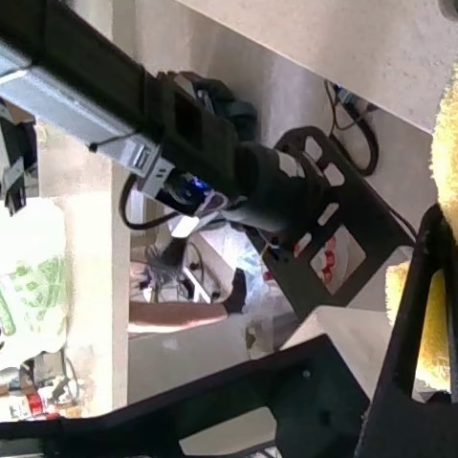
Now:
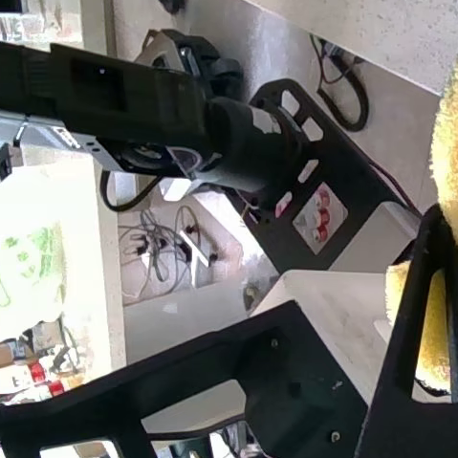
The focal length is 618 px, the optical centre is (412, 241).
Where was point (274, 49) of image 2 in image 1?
[288, 94]
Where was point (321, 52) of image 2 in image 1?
[335, 99]
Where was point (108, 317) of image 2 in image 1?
[113, 350]
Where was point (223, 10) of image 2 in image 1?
[241, 56]
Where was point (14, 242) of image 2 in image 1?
[25, 271]
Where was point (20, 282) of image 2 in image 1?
[26, 311]
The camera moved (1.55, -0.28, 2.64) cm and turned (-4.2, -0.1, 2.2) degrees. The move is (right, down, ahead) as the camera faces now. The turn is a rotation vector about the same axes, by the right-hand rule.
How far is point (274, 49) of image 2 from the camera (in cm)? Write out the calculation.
Match in image 1: (288, 94)
Lens distortion: small
Corrected for the turn = (288, 94) rotated by (4.2, 0.1, -2.2) degrees = (280, 50)
Parallax in x = 280 − 274 = 6 px, too small to triangulate
Depth ≈ 205.7 cm
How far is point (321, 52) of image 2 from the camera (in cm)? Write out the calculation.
Match in image 1: (335, 99)
Lens distortion: small
Corrected for the turn = (335, 99) rotated by (4.2, 0.1, -2.2) degrees = (328, 54)
Parallax in x = 328 − 321 = 7 px, too small to triangulate
Depth ≈ 188.3 cm
